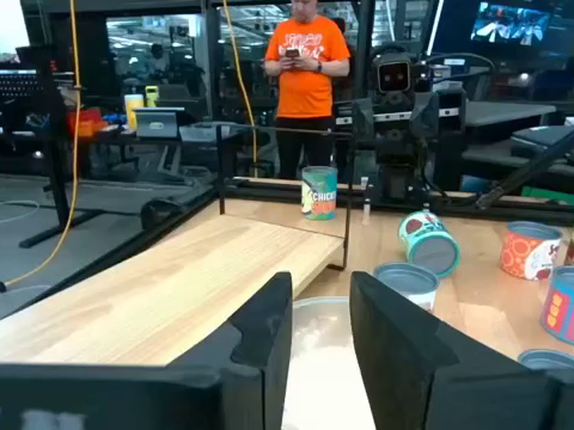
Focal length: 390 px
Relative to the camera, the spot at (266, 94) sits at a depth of 3.46 m.
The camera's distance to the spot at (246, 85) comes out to 3.45 m.
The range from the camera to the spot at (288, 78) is 2.24 m.
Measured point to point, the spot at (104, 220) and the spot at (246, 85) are 1.67 m apart.
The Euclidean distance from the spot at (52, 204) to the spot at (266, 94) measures 2.10 m.
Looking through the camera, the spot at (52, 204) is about 3.33 m away.
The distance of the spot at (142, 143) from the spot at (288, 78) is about 0.90 m.
